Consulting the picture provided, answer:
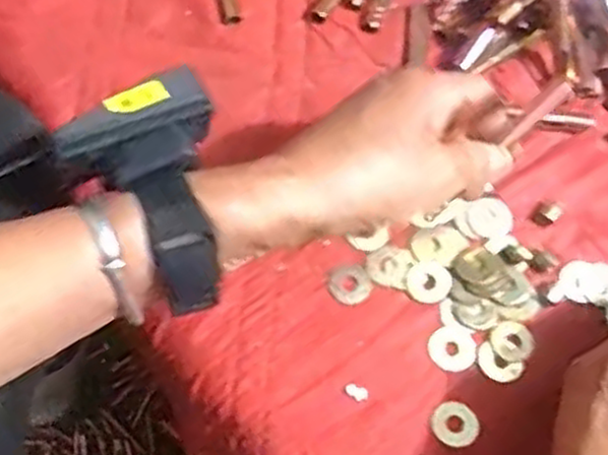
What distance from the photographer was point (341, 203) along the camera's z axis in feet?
1.04

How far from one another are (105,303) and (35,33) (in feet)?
0.65

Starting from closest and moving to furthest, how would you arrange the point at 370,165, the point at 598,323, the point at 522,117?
the point at 370,165 < the point at 522,117 < the point at 598,323

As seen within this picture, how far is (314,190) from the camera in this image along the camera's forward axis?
1.030ft

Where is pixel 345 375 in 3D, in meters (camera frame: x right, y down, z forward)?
(0.020, 0.075, 0.395)

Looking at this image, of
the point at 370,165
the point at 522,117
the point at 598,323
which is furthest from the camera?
the point at 598,323

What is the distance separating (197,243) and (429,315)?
0.16 m

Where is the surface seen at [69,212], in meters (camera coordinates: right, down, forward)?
(-0.094, -0.006, 0.301)

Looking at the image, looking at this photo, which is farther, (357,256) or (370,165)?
(357,256)

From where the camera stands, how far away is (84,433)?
2.403 feet

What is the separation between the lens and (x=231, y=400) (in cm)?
39.0

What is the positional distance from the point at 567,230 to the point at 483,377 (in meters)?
0.09

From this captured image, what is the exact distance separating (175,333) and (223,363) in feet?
0.10

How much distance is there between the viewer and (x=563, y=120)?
446mm

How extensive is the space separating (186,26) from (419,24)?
0.442 ft

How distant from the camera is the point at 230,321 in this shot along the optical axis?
0.40 meters

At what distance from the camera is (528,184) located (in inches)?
17.15

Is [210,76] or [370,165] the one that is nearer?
[370,165]

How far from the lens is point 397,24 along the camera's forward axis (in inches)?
17.98

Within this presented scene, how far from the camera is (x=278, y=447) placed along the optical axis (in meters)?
0.38

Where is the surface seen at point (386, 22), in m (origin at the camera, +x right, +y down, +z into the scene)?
(0.046, -0.117, 0.455)

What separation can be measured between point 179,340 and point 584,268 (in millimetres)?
213
